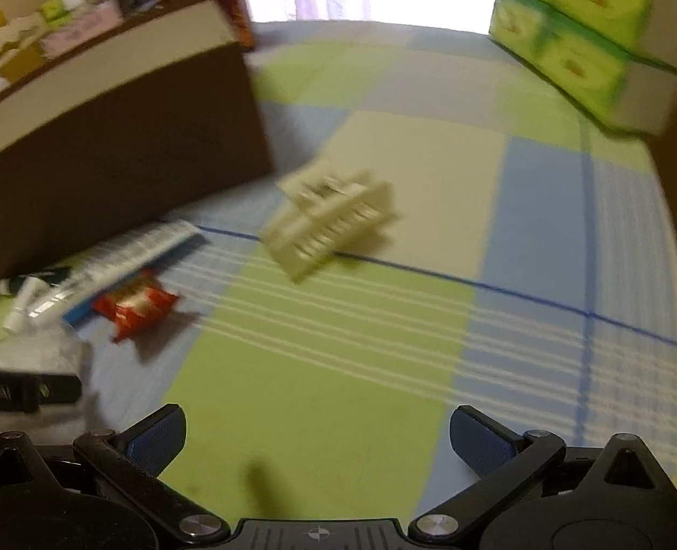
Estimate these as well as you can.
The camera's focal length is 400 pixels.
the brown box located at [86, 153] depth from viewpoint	23.2 centimeters
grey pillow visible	no
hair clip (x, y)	[333, 221]
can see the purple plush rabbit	no
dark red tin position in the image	not in view
